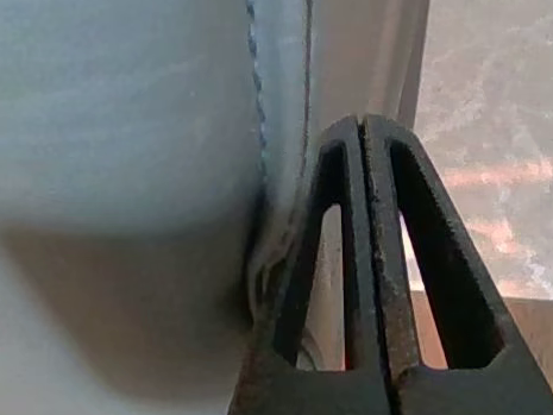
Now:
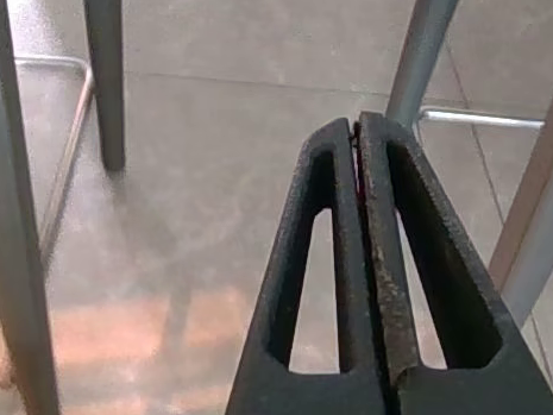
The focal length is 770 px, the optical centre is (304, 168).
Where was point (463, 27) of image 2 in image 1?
out of view
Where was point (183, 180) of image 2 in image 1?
[426, 64]
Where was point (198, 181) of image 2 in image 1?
[440, 65]
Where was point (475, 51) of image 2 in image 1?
out of view
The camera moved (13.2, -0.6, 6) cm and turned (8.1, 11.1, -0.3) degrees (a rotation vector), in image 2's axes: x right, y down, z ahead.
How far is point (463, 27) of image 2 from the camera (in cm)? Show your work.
Match in image 1: out of view, so can't triangulate
Estimated depth: about 152.9 cm
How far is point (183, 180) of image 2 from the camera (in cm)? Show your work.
Match in image 1: (426, 64)
Lens distortion: small
With the camera's turn undone = (426, 64) rotated by (-8.1, -11.1, 0.3) degrees = (275, 175)
Parallax in x = 275 - 183 = 92 px
Pixels from centre = 275 - 304 = -29 px
Depth = (focal length * move right - pixels from centre * move ahead) / parallax = (770 * 13.2 - (-29) * 6) / 92 = (10164 - (-174)) / 92 = 10338 / 92 = 112.4 cm
